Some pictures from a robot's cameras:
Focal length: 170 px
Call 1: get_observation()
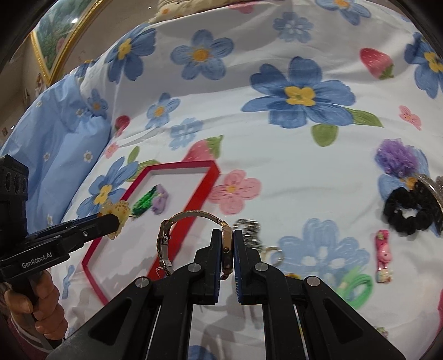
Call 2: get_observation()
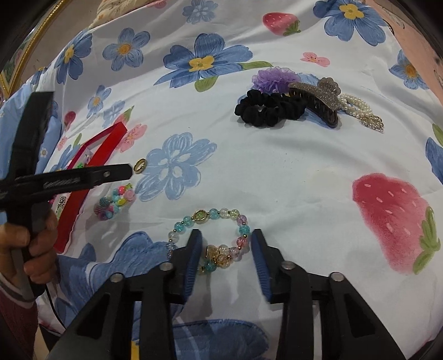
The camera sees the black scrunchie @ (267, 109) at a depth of 175 mm.
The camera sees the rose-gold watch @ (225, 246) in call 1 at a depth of 108 mm.
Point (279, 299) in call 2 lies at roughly 65 mm from the camera.
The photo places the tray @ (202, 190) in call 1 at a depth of 255 mm.
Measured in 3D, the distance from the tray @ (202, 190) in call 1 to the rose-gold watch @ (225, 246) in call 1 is 155 mm.
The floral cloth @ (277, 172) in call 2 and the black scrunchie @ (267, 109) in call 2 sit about 79 mm from each other.
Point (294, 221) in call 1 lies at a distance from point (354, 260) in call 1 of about 88 mm.
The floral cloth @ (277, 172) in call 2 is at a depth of 150 mm.
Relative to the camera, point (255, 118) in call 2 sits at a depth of 187 mm.
